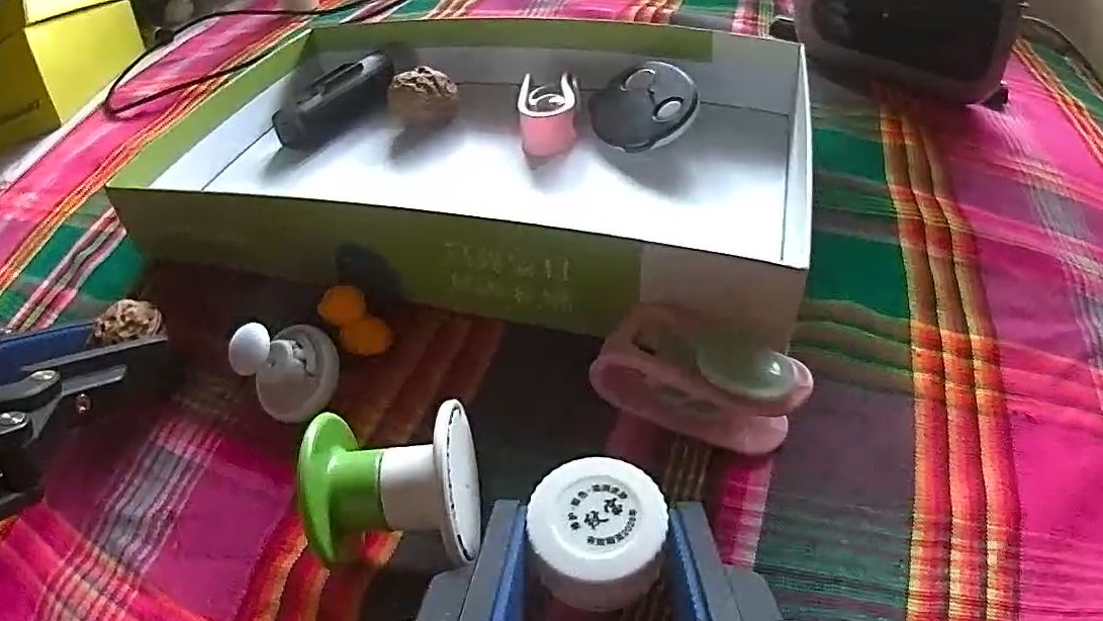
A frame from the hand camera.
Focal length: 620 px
Quick one: tapping the white round capped jar to move it farther from the green-and-white spool. left or right side, as seen in the image?
1: right 2: left
Answer: 2
If the green-and-white spool and the white round capped jar were packed into a tray keeping their left-to-right order from the photo, which end would the green-and-white spool go in, left or right?
1: right 2: left
Answer: 2
